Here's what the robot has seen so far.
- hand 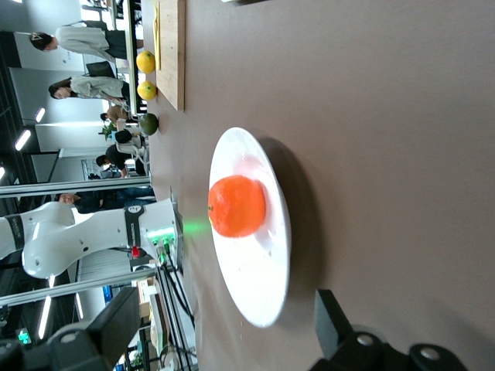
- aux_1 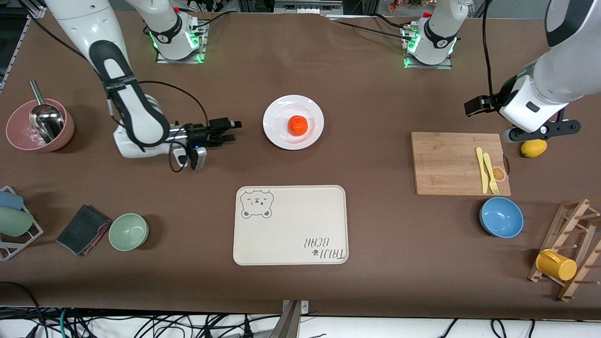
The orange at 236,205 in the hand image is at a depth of 0.317 meters.
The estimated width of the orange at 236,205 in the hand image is 0.064 meters.
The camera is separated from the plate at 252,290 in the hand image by 0.347 meters.
